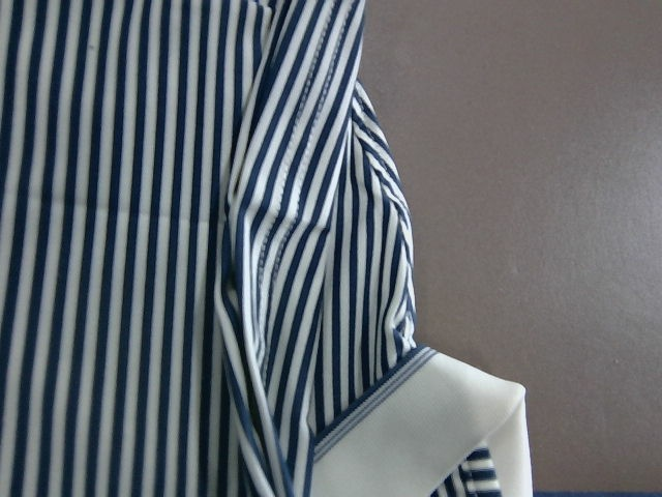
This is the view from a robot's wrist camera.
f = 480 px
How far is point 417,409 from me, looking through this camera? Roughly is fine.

The photo places point 417,409 at a depth of 163 millimeters.

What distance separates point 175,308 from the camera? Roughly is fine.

Along the camera's viewing axis, point 175,308 is 149 millimeters out.

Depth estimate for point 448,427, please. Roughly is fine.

From where the picture was taken, point 448,427 is about 163 millimeters away.

